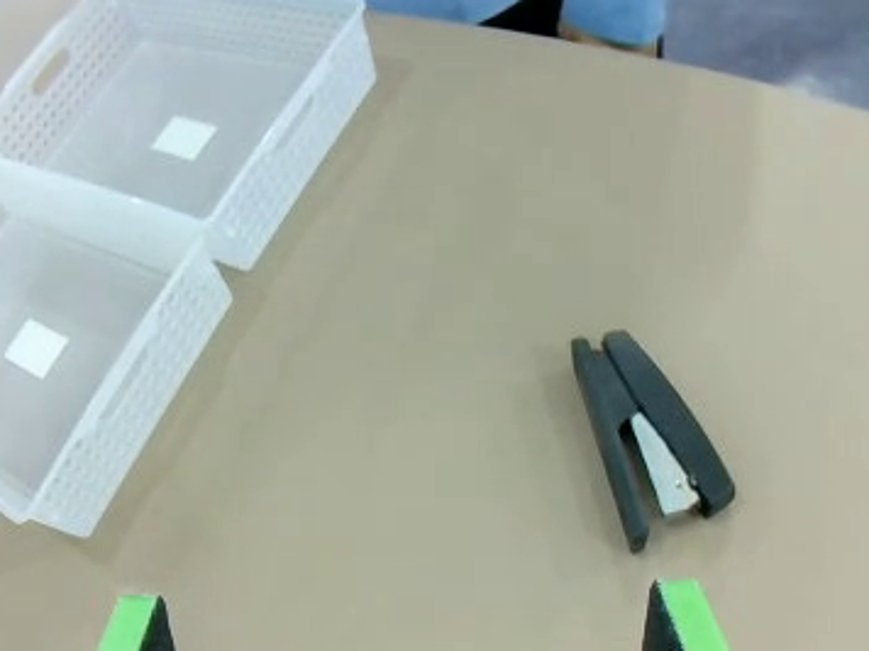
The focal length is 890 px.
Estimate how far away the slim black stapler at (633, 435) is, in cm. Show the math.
True size ~ 5.3 cm
Edge pixels: (598, 447), (691, 416)
Size in pixels = sqrt((691 - 598)**2 + (447 - 416)**2) = 98 px
Depth = focal length * true size / size in pixels = 890 * 5.3 / 98 = 48.1 cm
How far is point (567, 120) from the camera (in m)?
0.60
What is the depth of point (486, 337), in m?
0.54
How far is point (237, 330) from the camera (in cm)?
59.4
